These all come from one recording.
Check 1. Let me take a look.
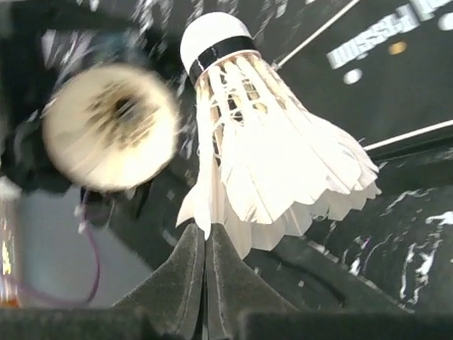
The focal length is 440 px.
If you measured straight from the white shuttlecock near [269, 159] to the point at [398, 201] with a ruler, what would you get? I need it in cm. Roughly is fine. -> 25
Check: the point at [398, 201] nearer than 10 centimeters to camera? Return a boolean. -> false
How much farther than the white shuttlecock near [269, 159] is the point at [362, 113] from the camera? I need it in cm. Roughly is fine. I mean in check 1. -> 21
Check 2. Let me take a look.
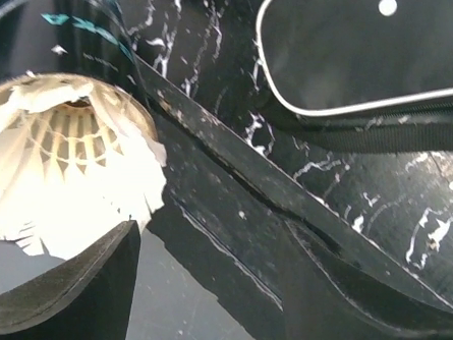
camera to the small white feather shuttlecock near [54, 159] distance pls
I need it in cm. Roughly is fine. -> 15
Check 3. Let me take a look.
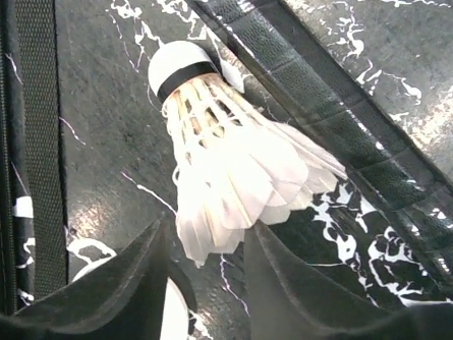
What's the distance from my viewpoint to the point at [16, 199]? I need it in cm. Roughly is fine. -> 23
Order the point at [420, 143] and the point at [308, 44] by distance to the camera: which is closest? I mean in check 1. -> point at [420, 143]
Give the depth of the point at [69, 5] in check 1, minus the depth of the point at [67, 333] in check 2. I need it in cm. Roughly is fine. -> 26
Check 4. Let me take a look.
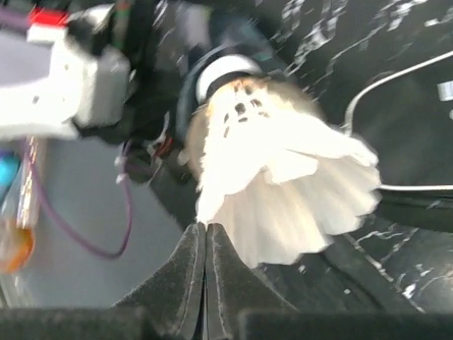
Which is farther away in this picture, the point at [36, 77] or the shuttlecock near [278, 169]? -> point at [36, 77]
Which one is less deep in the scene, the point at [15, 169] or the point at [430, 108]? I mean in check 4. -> point at [430, 108]
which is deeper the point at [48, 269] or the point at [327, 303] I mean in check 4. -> point at [48, 269]
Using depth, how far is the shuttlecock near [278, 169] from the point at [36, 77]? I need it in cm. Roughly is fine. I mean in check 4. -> 78
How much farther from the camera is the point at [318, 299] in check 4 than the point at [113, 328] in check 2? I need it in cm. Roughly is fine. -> 33
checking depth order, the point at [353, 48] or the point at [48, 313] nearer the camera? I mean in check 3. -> point at [48, 313]
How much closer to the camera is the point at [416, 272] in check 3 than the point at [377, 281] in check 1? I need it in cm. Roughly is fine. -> 17
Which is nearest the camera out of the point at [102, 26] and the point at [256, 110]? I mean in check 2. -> point at [102, 26]
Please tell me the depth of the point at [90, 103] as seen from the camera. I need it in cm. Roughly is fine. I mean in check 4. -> 25
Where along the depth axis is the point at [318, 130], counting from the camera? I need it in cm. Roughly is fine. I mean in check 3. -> 16
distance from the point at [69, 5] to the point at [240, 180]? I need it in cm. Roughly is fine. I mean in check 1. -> 27
